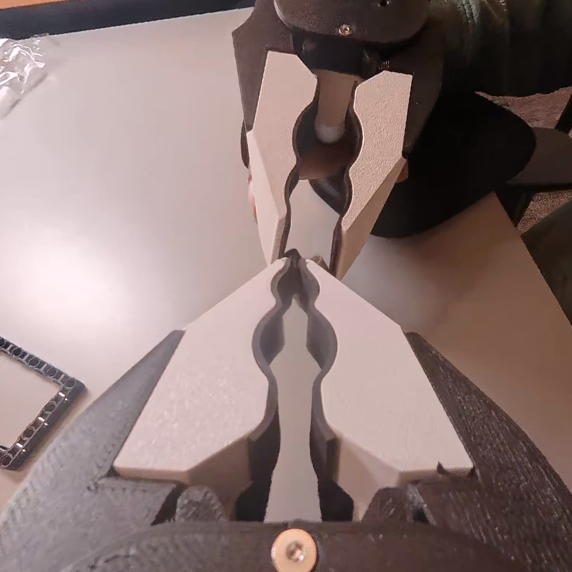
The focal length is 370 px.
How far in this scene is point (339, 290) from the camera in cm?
11.2

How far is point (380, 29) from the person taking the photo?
0.17 m

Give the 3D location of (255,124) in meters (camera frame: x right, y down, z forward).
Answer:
(-0.013, -0.071, 0.168)

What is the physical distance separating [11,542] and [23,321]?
0.843ft

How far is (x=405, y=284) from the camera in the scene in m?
0.25

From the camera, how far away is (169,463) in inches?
2.56

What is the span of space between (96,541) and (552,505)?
7.0cm

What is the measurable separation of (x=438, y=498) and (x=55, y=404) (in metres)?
0.23

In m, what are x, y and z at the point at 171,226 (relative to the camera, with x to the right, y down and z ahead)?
(-0.092, -0.047, 0.307)

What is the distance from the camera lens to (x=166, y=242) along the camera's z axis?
297 millimetres

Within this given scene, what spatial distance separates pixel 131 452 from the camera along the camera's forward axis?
0.07 meters

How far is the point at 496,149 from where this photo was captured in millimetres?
293

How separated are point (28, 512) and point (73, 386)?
191mm

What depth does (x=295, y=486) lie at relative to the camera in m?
0.19

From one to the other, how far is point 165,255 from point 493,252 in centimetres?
24.1

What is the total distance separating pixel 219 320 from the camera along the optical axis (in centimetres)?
10.0

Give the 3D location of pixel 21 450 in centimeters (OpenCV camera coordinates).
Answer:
(-14.6, 9.1, 20.8)
